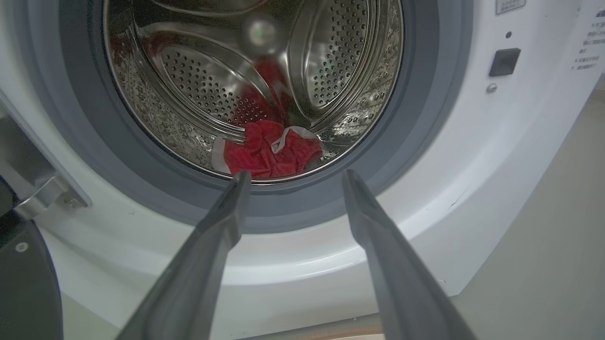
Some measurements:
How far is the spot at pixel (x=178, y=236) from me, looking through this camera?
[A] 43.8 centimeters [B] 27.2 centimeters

B

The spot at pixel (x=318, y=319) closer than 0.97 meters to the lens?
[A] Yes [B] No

A

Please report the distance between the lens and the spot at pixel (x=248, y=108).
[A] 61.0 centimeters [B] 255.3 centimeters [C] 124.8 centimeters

A

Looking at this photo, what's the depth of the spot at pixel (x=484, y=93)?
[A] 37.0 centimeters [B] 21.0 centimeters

B

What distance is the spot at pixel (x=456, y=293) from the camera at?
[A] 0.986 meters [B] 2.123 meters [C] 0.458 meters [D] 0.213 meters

C

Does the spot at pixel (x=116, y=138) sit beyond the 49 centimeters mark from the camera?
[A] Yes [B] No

B

